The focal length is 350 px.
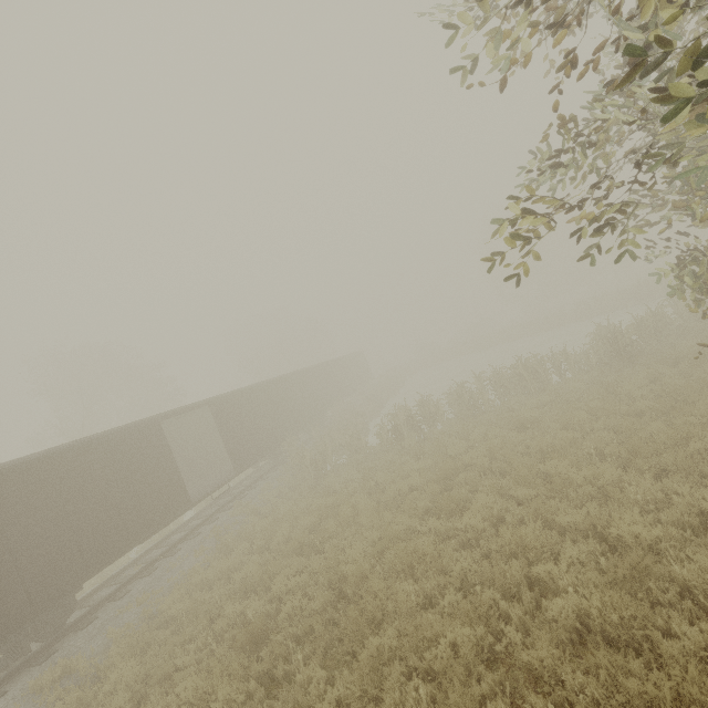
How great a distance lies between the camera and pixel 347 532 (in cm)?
952

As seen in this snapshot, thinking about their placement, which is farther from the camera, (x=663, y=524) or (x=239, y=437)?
(x=239, y=437)

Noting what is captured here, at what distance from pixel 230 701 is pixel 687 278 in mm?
10380

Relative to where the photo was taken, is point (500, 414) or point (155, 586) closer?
point (155, 586)

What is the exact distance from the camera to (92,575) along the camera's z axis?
9.86 metres

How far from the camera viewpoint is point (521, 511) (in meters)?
7.39

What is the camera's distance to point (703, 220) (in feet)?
15.9

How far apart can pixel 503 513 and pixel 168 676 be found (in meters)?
7.53

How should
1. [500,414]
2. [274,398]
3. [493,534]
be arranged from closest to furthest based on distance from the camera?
[493,534], [500,414], [274,398]

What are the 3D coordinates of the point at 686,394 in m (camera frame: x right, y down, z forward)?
(9.27, 1.13, 9.87)

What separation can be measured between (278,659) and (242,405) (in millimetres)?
12995

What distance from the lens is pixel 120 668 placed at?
7465mm

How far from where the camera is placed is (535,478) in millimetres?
8039

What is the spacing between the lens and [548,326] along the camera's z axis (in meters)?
34.8

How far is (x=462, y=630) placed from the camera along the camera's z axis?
497 cm

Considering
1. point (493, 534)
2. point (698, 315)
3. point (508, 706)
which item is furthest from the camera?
point (698, 315)

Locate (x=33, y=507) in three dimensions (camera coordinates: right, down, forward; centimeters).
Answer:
(-840, 402, 928)

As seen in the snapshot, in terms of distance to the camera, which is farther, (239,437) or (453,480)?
(239,437)

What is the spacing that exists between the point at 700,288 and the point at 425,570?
23.3ft

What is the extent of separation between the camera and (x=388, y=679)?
481 centimetres

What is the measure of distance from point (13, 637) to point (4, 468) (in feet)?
13.0

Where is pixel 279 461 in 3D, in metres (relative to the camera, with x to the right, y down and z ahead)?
(-4.38, 6.33, 20.77)
